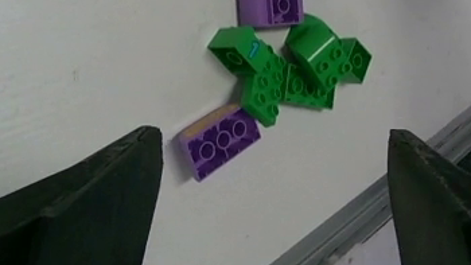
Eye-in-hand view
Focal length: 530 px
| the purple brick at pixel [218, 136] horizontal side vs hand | Left |
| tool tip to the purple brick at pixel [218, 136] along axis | 5.0 inches |
